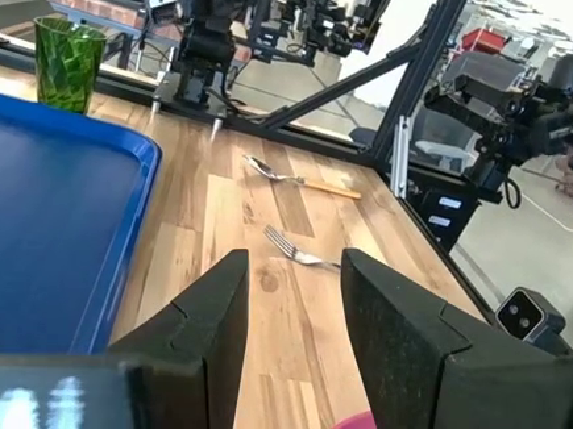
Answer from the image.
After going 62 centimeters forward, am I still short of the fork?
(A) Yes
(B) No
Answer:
(B) No
